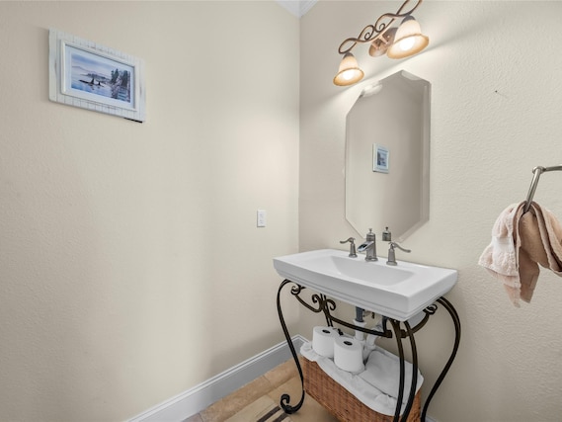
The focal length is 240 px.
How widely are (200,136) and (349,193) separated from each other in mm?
899

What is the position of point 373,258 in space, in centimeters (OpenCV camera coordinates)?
(46, 24, 122)

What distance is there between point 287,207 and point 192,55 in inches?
40.8

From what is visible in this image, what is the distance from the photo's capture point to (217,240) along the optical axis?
1329 millimetres

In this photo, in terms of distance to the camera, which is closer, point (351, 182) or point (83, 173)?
point (83, 173)

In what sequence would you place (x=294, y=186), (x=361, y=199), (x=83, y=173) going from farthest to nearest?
(x=294, y=186), (x=361, y=199), (x=83, y=173)

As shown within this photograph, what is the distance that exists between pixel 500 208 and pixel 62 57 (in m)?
1.75

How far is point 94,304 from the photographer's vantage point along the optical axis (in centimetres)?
96

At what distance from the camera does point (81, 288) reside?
932 mm

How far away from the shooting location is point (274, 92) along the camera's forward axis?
1574 millimetres

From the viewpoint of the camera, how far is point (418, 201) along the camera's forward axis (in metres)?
1.15

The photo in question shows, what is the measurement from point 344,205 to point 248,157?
25.6 inches

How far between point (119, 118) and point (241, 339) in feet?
4.42

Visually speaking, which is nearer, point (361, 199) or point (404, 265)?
point (404, 265)

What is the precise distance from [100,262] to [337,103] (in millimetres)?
1509

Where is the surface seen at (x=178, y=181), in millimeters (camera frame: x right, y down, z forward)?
(-525, -150, 1178)

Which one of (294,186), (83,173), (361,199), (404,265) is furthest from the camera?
(294,186)

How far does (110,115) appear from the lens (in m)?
0.98

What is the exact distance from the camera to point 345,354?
1081mm

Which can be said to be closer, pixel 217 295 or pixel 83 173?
pixel 83 173

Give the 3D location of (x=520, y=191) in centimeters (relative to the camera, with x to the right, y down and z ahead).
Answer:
(85, -7, 90)

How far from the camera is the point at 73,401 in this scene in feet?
3.01

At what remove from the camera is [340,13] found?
1444 mm
